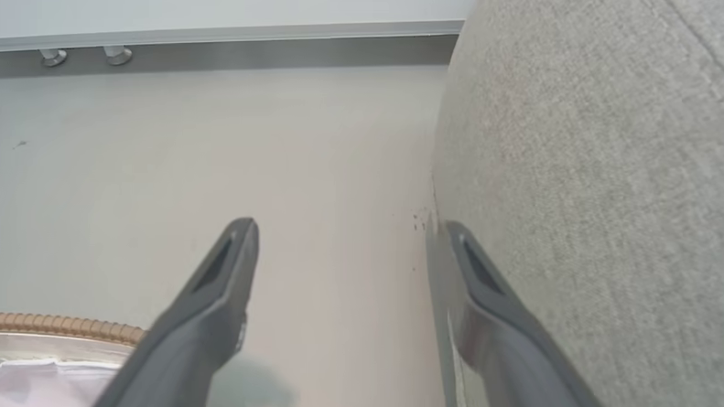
> How far from the camera would you say the bare floor @ <202, 144> is?
Depth: 54.5 cm.
> What distance separates the point at <106, 303> from the seat @ <706, 144>?
Straight line: 46.9 cm.
> Guess how far the point at <647, 140> is from the lens.
13.5 cm or so.
